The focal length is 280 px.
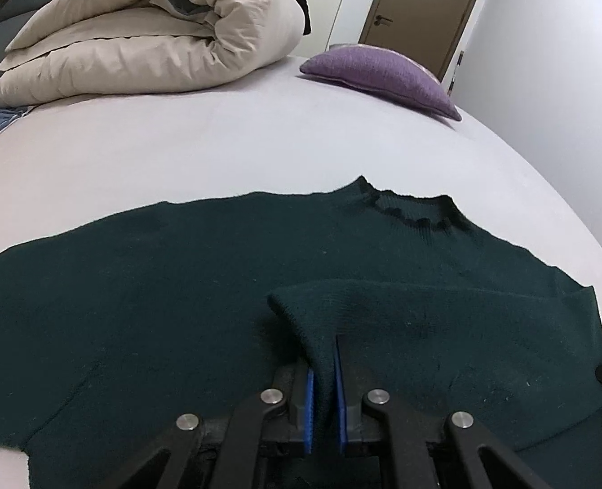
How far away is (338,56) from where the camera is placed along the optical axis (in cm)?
57.2

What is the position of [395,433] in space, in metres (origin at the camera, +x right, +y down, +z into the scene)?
(0.024, 0.048, 0.056)

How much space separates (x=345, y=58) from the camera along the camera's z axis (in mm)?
567

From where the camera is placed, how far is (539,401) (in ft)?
0.358

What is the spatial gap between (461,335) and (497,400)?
0.049m

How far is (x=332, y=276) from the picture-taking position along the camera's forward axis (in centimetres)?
16.3

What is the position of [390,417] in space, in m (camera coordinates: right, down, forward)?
(0.024, 0.048, 0.063)

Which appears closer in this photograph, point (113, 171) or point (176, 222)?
point (176, 222)

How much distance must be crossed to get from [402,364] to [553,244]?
39.3cm

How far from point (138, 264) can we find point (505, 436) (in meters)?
0.234

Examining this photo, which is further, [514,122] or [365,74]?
[514,122]

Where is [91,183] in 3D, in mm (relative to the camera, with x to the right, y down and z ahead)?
(-191, -61, 195)

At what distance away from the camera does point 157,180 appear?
210mm

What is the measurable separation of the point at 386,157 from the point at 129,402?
350 mm

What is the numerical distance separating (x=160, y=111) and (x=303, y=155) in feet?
0.748

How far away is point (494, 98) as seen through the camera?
148.6 cm

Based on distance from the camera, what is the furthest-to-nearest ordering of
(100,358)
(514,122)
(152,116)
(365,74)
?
(514,122), (365,74), (152,116), (100,358)

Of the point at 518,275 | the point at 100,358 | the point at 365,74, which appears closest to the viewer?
the point at 100,358

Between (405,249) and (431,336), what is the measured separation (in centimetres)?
7.4

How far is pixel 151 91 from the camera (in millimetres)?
382

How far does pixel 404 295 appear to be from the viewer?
0.156m

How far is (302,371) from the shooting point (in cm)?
9.9

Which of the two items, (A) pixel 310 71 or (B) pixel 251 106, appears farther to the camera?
(A) pixel 310 71
